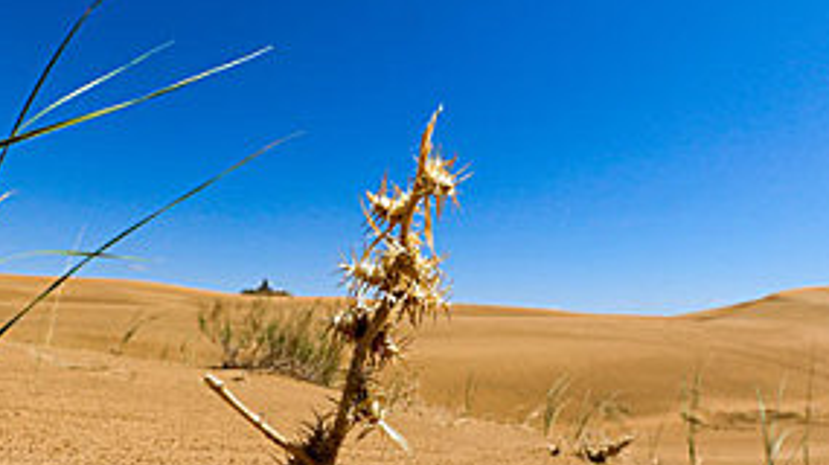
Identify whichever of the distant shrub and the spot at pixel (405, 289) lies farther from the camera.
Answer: The distant shrub.
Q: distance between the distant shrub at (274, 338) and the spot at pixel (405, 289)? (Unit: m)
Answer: 2.87 metres.
